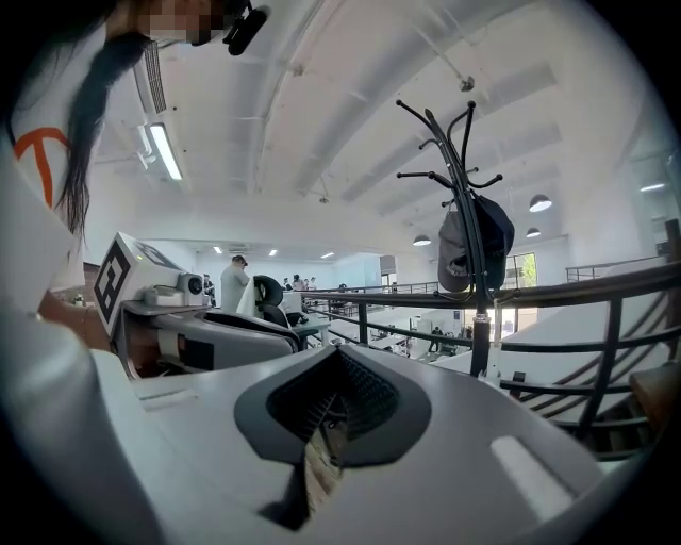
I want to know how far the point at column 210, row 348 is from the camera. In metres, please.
Depth: 0.078 metres.
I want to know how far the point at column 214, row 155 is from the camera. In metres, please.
Depth: 2.143 metres.
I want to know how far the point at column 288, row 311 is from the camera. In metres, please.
Depth: 1.545 metres.
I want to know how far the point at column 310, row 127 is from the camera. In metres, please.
Depth: 2.055 metres.
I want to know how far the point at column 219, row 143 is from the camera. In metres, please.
Depth: 1.926 metres.
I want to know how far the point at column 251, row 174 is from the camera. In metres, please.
Depth: 2.712 metres.
